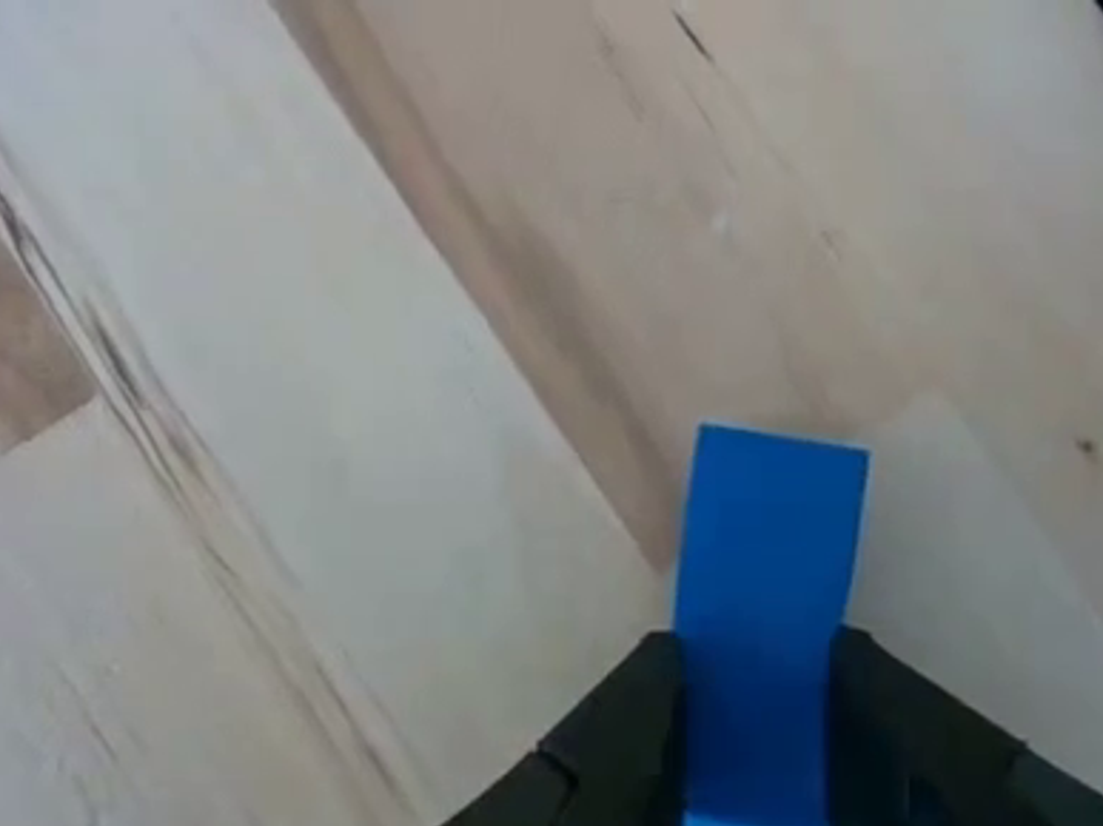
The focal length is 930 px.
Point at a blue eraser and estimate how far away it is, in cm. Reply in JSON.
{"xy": [773, 485], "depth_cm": 10.3}
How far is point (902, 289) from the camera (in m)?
0.116
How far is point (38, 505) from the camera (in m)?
0.108
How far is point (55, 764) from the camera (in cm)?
10.5
